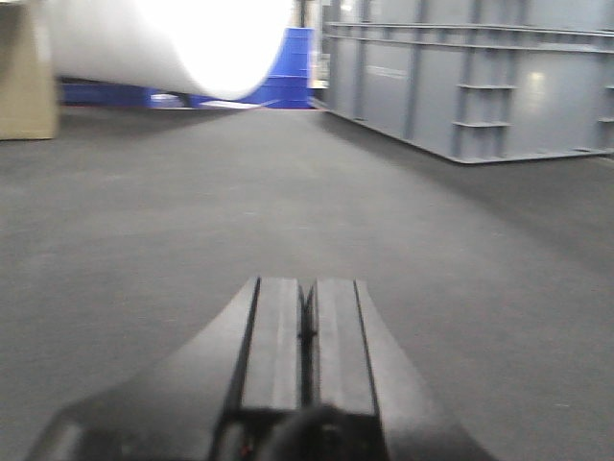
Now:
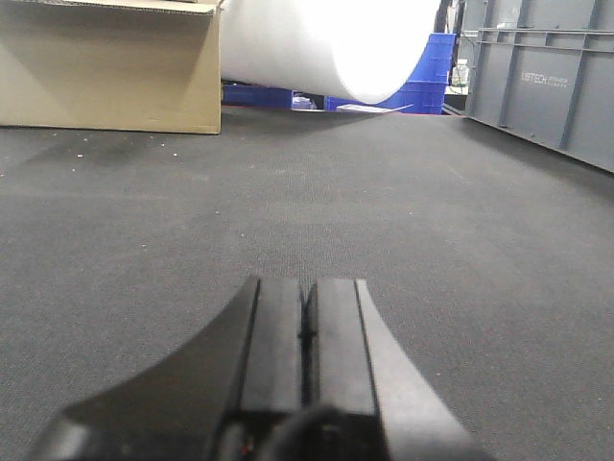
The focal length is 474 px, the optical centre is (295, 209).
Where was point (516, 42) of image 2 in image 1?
[360, 36]
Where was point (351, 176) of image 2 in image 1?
[196, 177]
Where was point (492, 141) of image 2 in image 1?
[345, 133]
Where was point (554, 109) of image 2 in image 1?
[396, 100]
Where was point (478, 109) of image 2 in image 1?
[334, 103]
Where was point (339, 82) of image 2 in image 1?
[189, 78]
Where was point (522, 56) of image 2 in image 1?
[365, 49]
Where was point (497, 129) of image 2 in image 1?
[352, 121]
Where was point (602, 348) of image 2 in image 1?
[410, 336]
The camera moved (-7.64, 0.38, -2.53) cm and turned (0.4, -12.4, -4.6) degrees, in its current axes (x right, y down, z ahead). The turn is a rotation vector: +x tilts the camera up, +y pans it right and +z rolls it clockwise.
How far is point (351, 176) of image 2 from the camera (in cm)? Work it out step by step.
In image 1: (196, 177)
Lens distortion: small
Corrected for the turn = (196, 177) rotated by (-0.4, 12.4, 4.6) degrees = (303, 177)
Parallax in x = 303 - 351 = -48 px
Pixels from centre = 303 - 295 = 8 px
Depth = (focal length * move right - pixels from centre * move ahead) / parallax = (474 * (-7.64) - 8 * (-2.53)) / (-48) = (-3621.36 - (-20.24)) / (-48) = -3601.12 / (-48) = 75.0 cm
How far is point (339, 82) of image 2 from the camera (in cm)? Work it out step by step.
In image 1: (189, 78)
Lens distortion: small
Corrected for the turn = (189, 78) rotated by (-0.4, 12.4, 4.6) degrees = (304, 81)
Parallax in x = 304 - 339 = -35 px
Pixels from centre = 304 - 295 = 9 px
Depth = (focal length * move right - pixels from centre * move ahead) / parallax = (474 * (-7.64) - 9 * (-2.53)) / (-35) = (-3621.36 - (-22.77)) / (-35) = -3598.59 / (-35) = 102.8 cm
